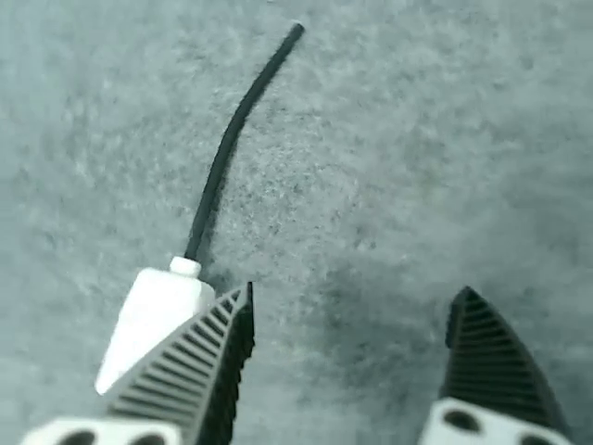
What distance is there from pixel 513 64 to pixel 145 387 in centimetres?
19.8

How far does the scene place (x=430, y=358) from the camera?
15.8cm

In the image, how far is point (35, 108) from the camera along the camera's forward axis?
223mm

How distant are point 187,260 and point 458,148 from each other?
4.90 inches

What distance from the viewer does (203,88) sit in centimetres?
21.1

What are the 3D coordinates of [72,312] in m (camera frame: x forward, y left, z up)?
(0.186, 0.098, -0.040)

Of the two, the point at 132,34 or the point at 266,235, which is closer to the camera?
the point at 266,235

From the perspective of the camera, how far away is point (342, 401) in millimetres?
158

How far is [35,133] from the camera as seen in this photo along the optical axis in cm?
21.8

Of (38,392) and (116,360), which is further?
(38,392)

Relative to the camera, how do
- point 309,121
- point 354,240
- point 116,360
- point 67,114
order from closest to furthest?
point 116,360
point 354,240
point 309,121
point 67,114

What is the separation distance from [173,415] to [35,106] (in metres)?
0.210

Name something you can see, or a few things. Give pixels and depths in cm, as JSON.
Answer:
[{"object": "white connector", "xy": [152, 311], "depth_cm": 15.9}]

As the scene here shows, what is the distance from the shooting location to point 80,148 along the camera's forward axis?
8.30 inches

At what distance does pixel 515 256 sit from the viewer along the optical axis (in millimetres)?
165

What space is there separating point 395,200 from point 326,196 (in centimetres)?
3.0

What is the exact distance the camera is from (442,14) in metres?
0.205

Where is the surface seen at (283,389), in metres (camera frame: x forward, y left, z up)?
(0.163, 0.004, -0.065)
